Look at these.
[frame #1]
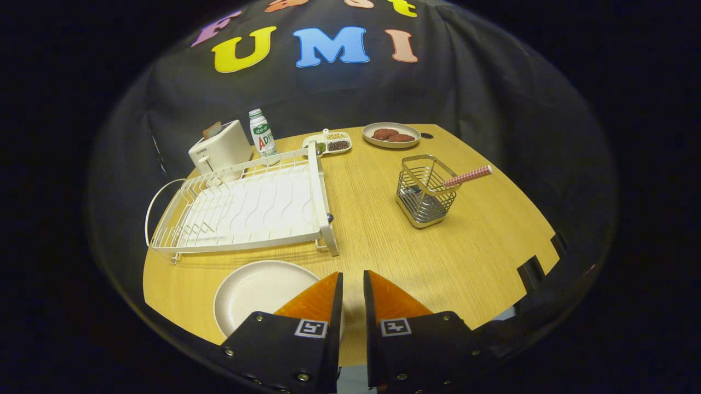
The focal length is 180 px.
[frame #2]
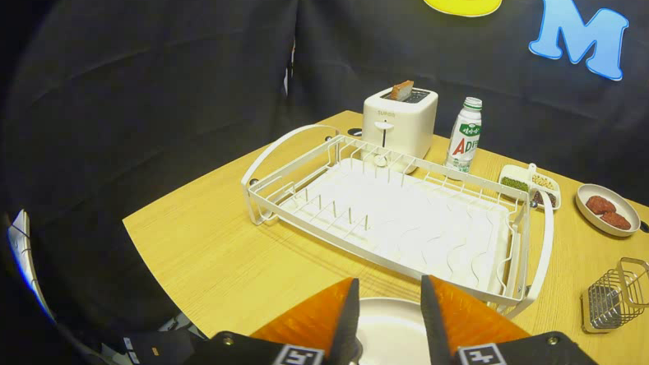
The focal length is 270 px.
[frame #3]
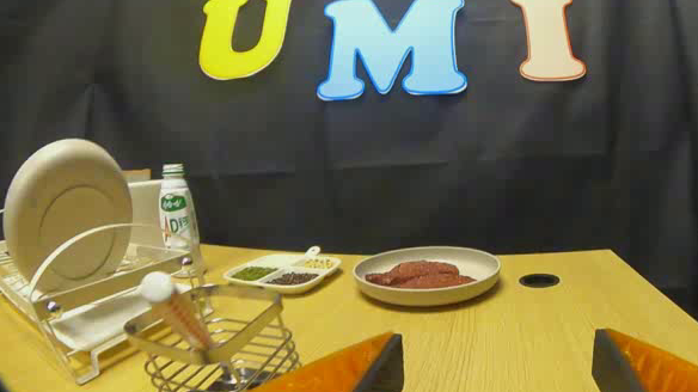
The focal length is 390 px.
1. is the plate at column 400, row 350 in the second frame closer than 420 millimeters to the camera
Yes.
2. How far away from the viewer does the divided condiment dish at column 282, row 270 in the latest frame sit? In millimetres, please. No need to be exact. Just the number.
567
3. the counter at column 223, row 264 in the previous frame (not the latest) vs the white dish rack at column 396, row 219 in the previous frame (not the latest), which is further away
white dish rack
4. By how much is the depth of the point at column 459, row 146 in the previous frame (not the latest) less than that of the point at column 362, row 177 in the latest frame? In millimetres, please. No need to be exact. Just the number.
405
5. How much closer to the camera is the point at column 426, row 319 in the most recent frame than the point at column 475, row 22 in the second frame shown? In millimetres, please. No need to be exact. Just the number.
270
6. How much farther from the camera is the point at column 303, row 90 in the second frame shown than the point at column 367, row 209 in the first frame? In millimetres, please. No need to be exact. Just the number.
791
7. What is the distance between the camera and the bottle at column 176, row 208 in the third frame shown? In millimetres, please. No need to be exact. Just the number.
597
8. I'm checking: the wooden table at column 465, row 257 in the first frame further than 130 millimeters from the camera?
Yes.
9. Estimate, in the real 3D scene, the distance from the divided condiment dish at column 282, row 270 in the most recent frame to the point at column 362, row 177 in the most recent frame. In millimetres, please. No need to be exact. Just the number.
385
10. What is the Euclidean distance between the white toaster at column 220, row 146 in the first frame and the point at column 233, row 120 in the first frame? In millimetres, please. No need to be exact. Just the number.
493
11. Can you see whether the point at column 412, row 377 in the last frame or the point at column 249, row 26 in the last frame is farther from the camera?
point at column 249, row 26 in the last frame
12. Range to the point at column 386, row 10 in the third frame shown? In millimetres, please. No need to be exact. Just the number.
886
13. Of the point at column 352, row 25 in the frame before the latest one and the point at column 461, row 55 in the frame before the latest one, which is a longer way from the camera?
point at column 352, row 25 in the frame before the latest one
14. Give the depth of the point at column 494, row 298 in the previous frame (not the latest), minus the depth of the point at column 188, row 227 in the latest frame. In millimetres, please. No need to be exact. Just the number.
-419
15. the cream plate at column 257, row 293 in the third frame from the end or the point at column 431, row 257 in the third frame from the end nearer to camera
cream plate at column 257, row 293 in the third frame from the end
